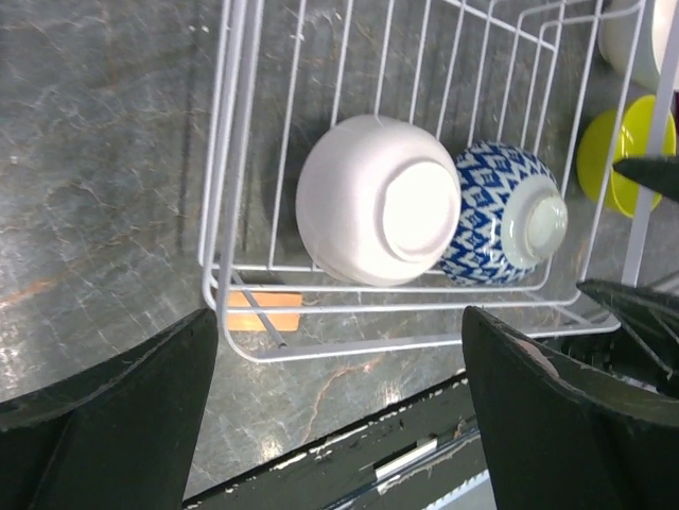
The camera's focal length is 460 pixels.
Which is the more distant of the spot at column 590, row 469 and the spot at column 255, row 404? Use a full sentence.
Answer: Between the spot at column 255, row 404 and the spot at column 590, row 469, the one that lies farther from the camera is the spot at column 255, row 404.
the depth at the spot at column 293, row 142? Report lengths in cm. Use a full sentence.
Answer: Measured from the camera, the spot at column 293, row 142 is 29.9 centimeters away.
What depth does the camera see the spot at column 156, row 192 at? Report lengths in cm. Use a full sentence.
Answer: In this image, the depth of the spot at column 156, row 192 is roughly 26.2 centimeters.
